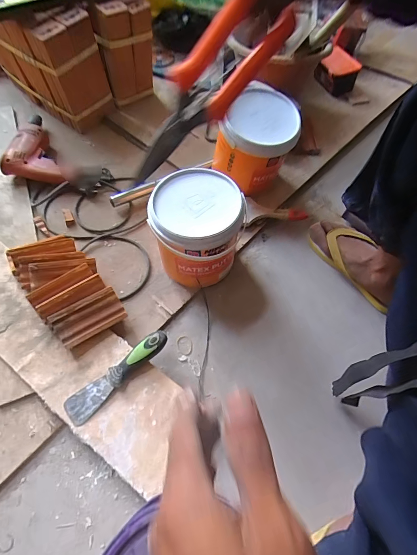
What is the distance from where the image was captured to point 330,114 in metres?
0.856

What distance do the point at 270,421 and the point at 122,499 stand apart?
0.807ft

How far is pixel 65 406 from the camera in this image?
504 mm

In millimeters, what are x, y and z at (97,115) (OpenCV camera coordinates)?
(-296, -436, 853)

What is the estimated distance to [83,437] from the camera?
0.486m

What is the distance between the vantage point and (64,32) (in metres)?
0.648

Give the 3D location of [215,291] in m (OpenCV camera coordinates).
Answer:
(0.014, 0.027, 0.626)

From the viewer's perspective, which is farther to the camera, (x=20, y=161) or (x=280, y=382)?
(x=20, y=161)

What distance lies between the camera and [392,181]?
1.126 ft

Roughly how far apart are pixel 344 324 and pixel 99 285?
1.455ft

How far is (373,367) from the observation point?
0.417 metres

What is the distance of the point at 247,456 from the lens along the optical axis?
14.3 cm

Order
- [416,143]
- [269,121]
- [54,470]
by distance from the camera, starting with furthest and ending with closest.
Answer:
[269,121] → [54,470] → [416,143]

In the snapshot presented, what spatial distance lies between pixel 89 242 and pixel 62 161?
0.813 ft

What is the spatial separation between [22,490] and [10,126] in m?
0.780

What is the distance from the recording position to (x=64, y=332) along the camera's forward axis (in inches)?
20.86

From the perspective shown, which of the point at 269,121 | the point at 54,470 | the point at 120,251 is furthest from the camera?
the point at 120,251

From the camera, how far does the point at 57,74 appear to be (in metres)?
0.695

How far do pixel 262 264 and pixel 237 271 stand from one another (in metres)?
0.057

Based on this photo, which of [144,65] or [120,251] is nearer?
[120,251]

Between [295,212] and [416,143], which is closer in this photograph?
[416,143]

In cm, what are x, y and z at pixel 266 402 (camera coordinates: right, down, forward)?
(9.7, 20.7, 54.0)

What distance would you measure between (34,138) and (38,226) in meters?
0.224
